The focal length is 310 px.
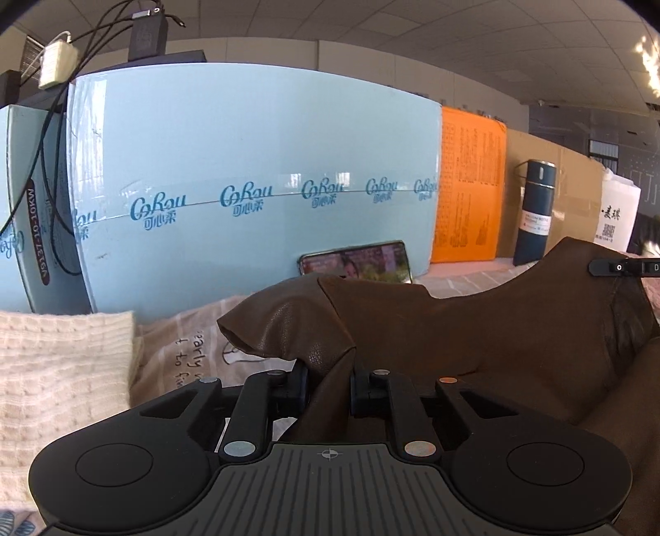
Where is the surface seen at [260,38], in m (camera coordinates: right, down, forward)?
(-0.907, -3.128, 2.921)

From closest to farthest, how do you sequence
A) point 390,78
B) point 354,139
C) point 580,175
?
point 354,139 → point 580,175 → point 390,78

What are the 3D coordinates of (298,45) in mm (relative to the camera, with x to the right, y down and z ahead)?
(-435, -3123, 3118)

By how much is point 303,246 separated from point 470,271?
332 millimetres

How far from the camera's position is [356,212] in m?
0.36

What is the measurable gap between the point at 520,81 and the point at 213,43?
4.57 meters

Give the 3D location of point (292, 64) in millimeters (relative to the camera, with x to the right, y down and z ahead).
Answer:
(-503, -2823, 3214)

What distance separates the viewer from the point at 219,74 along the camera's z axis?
8.73 inches

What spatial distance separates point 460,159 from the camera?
0.48 m

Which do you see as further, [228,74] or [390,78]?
[390,78]

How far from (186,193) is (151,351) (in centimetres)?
14.4

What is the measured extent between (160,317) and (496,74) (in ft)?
17.52

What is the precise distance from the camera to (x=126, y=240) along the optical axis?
23.0 centimetres

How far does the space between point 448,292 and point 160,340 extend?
35.6cm

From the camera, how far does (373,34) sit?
9.459 feet

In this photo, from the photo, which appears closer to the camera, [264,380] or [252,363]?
[264,380]

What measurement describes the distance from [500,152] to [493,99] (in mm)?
5506

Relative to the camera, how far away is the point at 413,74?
3.68m

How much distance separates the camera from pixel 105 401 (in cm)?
13.3

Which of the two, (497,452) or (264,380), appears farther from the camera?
(264,380)

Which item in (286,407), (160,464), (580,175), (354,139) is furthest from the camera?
(580,175)

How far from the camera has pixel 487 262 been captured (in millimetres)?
560

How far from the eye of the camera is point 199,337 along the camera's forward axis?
23.8cm
